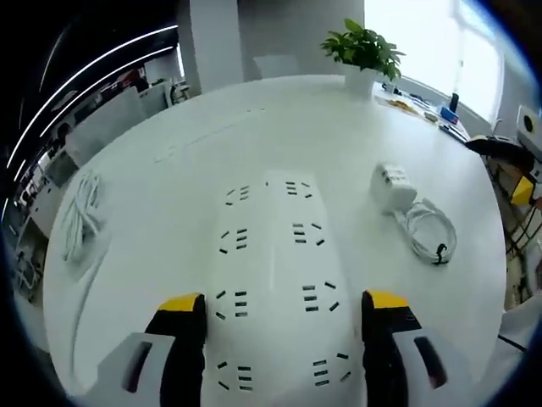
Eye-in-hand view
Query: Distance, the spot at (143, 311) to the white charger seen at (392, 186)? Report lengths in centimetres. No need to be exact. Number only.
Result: 26
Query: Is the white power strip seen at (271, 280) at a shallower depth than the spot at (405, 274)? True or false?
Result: True.
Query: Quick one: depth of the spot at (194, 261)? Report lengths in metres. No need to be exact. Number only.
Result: 0.14
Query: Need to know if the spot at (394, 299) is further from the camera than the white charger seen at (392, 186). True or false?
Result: False.
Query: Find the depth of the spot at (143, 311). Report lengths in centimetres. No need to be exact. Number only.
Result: 11
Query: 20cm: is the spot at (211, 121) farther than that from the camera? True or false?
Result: True.
